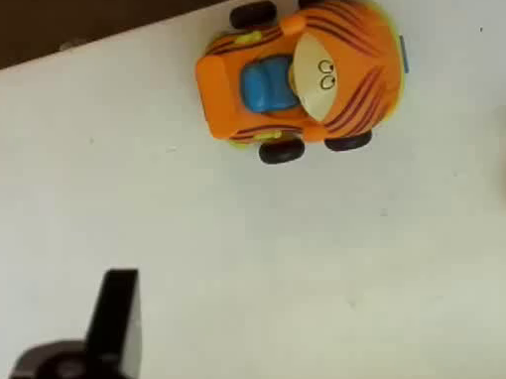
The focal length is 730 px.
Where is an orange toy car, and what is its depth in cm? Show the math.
Location: (301, 76)
Edges: (202, 100), (403, 51)
Apparent size = sqrt((403 - 202)**2 + (100 - 51)**2) = 207 px
Real size ~ 11.8 cm
Depth = focal length * real size / apparent size = 730 * 11.8 / 207 = 41.6 cm
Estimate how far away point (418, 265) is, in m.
0.47
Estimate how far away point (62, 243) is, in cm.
52.7
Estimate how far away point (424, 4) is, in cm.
42.9
